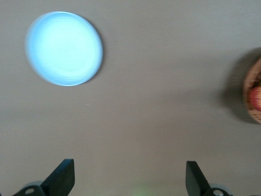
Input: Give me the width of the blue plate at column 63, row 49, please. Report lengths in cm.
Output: 22.5
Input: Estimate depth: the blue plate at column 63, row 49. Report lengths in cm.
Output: 54.0
